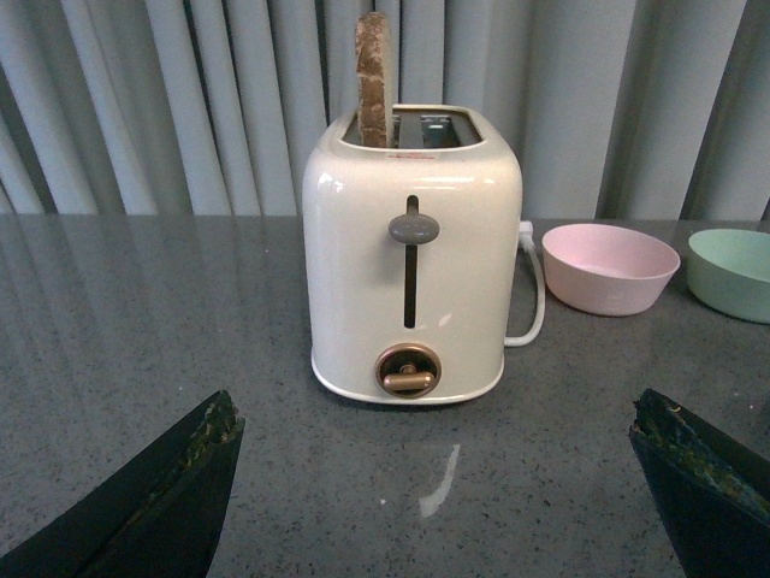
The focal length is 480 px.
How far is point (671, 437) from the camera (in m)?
0.086
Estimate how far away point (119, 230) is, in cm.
58.5
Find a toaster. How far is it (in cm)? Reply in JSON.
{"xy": [410, 223], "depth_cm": 22.4}
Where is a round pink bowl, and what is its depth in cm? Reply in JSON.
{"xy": [627, 255], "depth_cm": 46.7}
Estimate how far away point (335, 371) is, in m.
0.299
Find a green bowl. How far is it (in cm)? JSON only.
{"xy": [744, 283], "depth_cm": 39.0}
